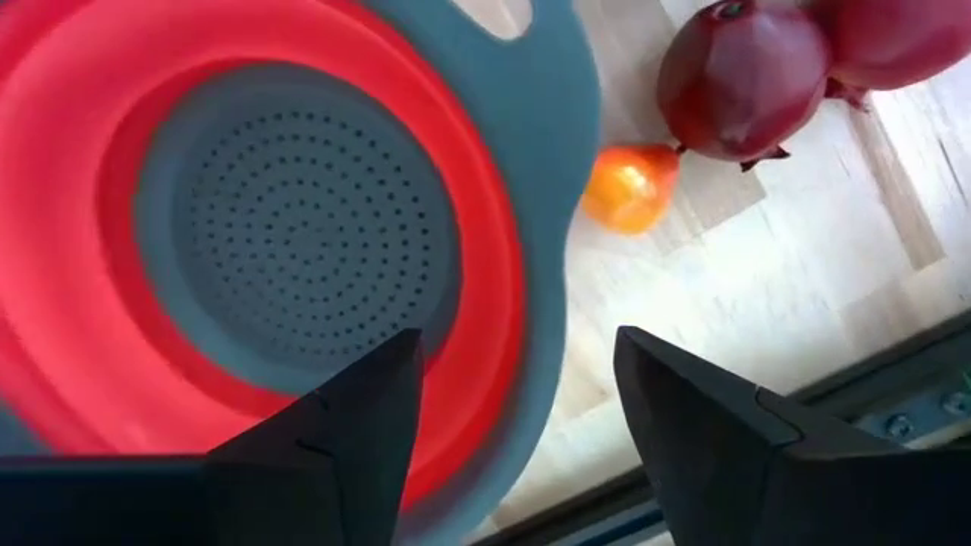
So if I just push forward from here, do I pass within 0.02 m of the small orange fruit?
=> nope
